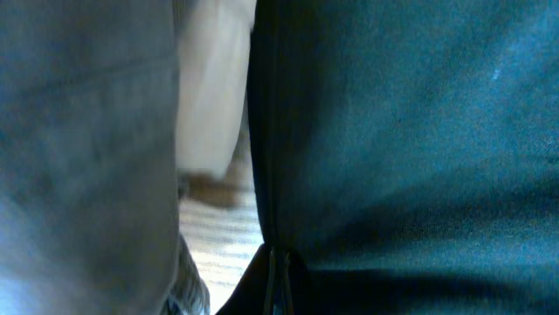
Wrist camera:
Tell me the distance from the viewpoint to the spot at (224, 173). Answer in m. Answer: approximately 0.12 meters
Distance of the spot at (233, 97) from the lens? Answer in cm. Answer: approximately 10 centimeters
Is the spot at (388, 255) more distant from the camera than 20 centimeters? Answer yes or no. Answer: no
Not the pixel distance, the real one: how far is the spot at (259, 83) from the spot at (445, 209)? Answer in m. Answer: approximately 0.08 meters
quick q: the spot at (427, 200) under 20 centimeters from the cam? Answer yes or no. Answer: yes
